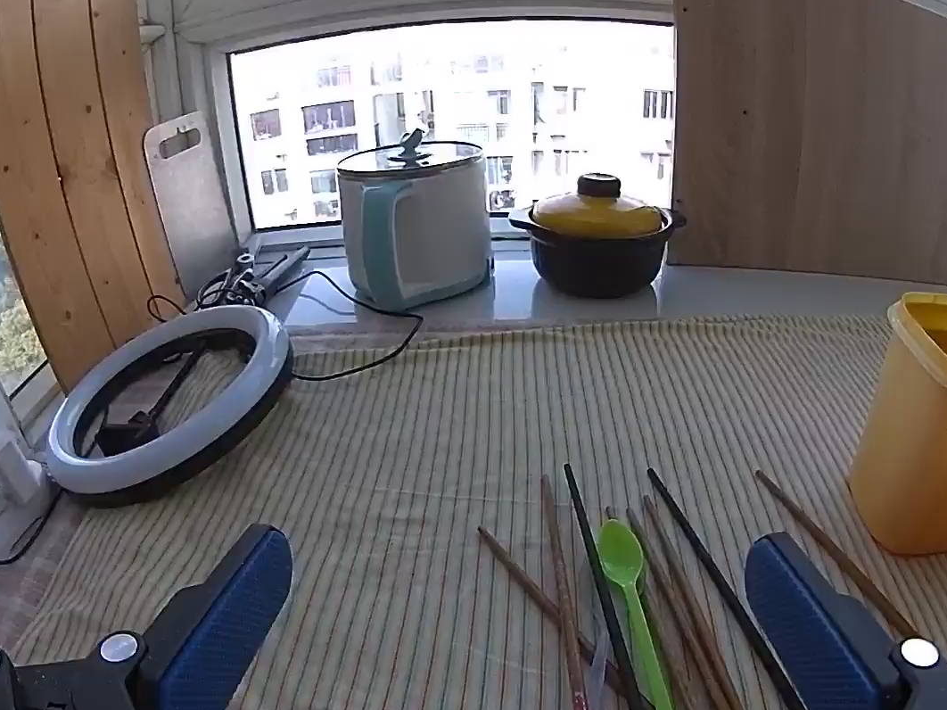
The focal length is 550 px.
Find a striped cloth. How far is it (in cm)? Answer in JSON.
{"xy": [423, 438], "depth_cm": 39.6}
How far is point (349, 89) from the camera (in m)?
0.659
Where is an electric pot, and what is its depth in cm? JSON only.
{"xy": [418, 224], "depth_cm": 52.1}
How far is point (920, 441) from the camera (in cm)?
24.5
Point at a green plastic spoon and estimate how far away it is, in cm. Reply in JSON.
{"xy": [641, 639], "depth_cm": 24.4}
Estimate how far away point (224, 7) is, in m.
0.520
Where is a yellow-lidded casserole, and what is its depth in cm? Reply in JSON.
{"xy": [601, 233], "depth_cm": 54.4}
